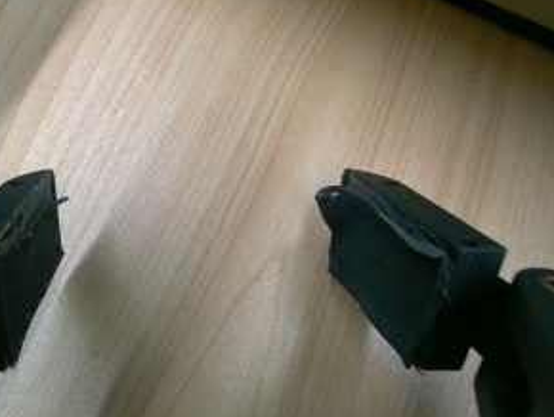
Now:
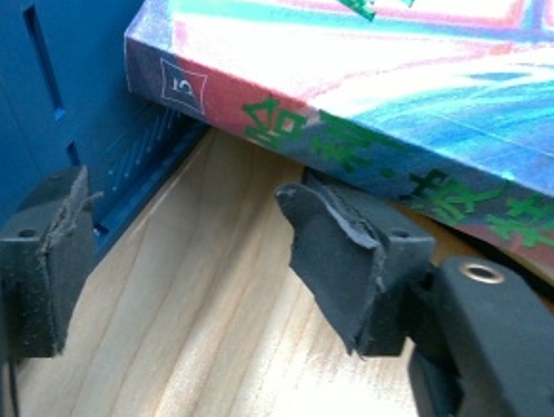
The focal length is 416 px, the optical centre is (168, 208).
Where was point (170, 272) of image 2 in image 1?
[41, 2]
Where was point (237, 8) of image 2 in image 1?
out of view
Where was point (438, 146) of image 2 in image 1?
out of view
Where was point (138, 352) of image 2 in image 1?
[12, 61]
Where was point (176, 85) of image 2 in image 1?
out of view
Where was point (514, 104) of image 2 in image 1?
out of view
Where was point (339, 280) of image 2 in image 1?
on the gripper
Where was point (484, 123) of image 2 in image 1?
out of view
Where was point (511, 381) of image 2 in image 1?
on the gripper
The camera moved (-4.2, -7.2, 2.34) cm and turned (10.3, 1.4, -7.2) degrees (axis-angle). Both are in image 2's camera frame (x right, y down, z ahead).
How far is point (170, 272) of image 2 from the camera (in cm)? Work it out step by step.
Same point in image 1: (41, 2)
Lens distortion: small
With the camera's turn undone = (41, 2) rotated by (-10.3, -1.4, 7.2) degrees = (60, 74)
Parallax in y = 74 − 272 = -198 px
Pixels from centre = 74 − 208 = -134 px
Depth = (focal length × move down − pixels from centre × move ahead) ÷ parallax = (416 × (-7.2) − (-134) × 2.34) ÷ (-198) = (-2995.2 − (-313.56)) ÷ (-198) = -2681.64 ÷ (-198) = 13.5 cm
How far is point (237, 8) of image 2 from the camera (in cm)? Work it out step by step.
Same point in image 1: out of view, so can't triangulate
Depth ≈ 8.7 cm
